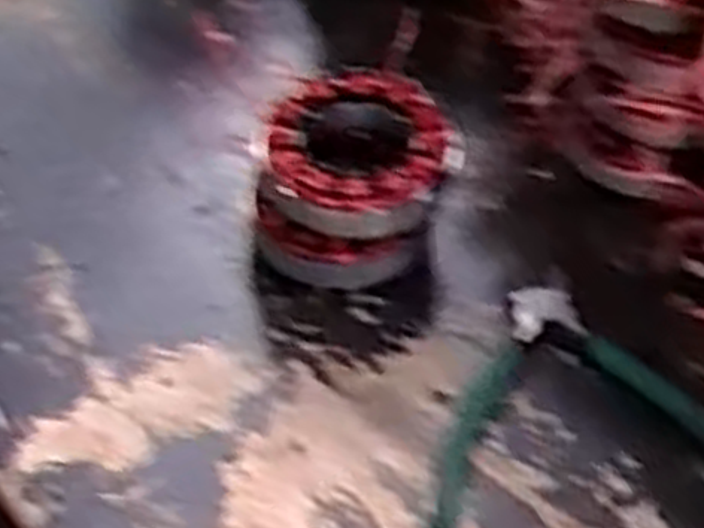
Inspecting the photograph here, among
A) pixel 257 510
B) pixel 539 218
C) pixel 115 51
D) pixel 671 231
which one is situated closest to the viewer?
pixel 257 510

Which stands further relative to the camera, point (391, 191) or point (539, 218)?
point (539, 218)

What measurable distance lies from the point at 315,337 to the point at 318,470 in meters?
0.07

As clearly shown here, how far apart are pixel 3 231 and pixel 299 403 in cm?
18.1

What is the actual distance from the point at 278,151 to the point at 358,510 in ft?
0.54

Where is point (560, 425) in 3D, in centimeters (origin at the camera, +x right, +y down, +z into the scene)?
(8.9, 6.9, 50.6)

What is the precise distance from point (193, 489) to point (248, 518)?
1.03 inches

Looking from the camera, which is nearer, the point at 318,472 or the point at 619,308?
the point at 318,472

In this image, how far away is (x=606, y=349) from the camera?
1.748 ft

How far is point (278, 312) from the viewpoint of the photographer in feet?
1.83

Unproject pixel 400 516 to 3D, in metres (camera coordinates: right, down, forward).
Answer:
(0.019, 0.101, 0.477)

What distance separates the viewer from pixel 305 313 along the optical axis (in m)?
0.55

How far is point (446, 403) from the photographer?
1.696ft

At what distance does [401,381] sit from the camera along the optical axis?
20.79 inches

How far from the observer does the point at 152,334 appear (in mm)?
550

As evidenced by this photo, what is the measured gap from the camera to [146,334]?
1.811ft

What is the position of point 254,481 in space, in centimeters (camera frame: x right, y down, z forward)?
(-3.9, 8.8, 48.9)

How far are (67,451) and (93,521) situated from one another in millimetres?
37

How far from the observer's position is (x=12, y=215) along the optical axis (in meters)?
0.60

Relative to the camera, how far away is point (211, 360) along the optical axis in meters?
0.54

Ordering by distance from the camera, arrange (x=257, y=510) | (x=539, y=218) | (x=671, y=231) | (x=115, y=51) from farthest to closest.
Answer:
(x=115, y=51) → (x=539, y=218) → (x=671, y=231) → (x=257, y=510)

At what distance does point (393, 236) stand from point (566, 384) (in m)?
0.10

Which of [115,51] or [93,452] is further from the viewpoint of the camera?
[115,51]
